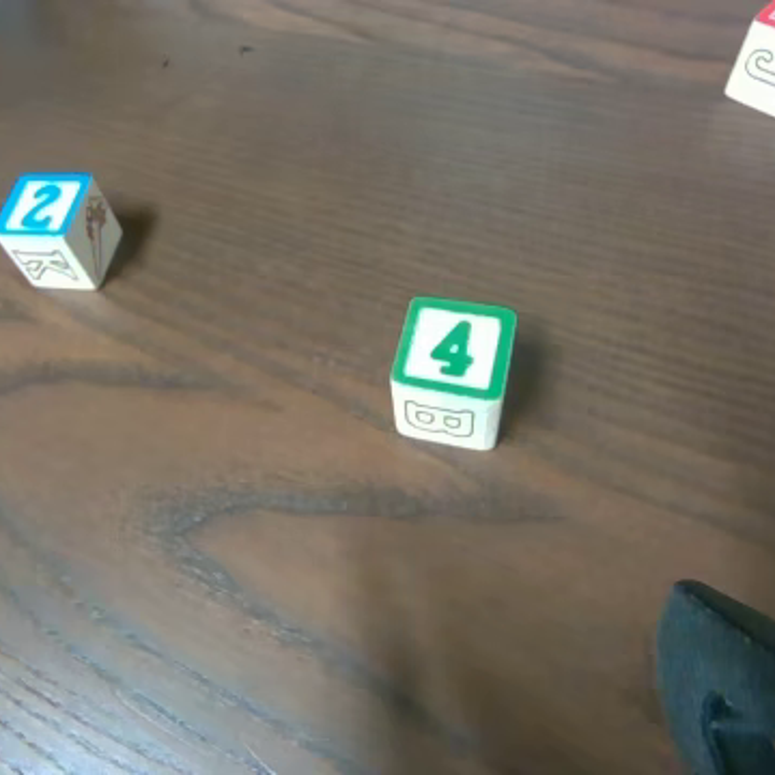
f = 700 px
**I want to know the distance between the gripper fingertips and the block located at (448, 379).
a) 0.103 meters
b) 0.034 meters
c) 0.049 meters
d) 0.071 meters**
a

